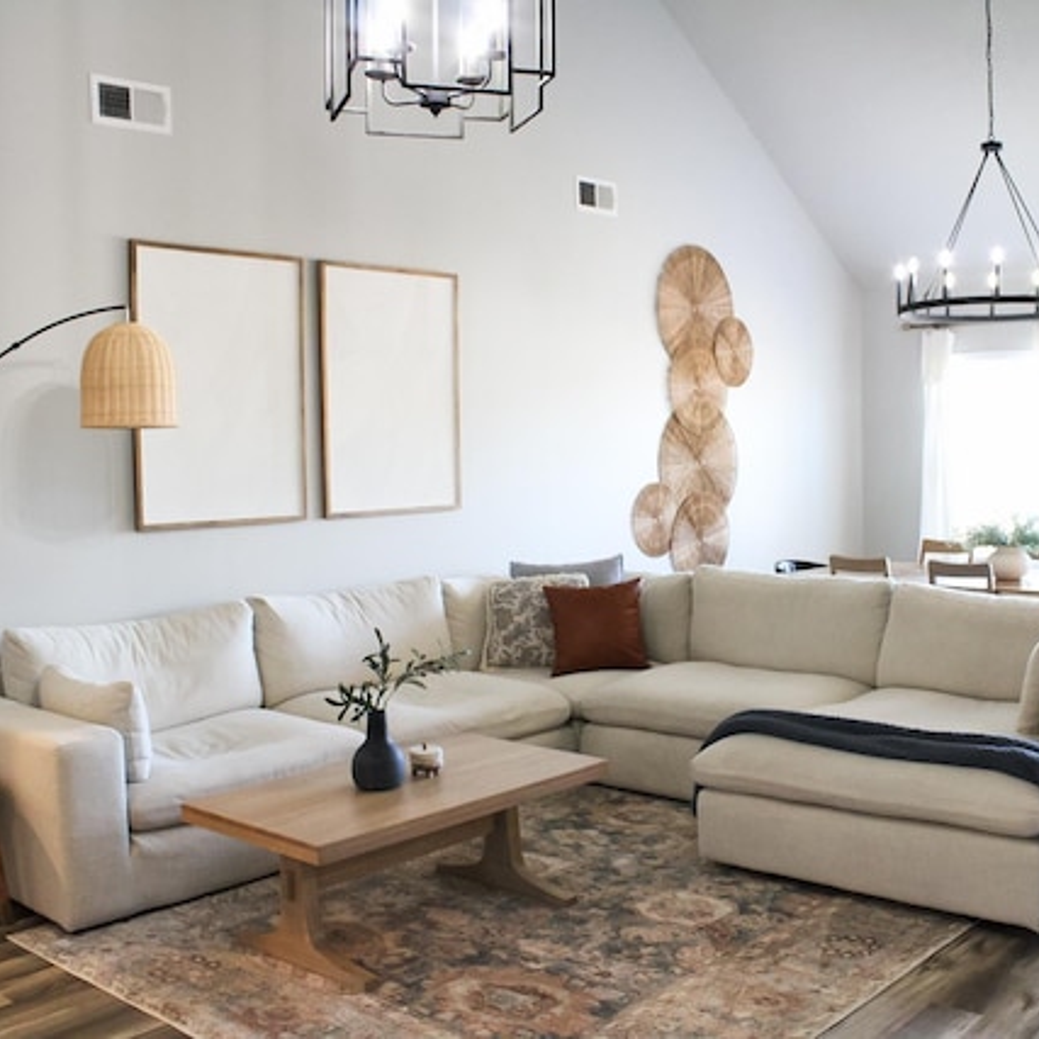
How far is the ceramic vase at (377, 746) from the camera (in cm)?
395.1
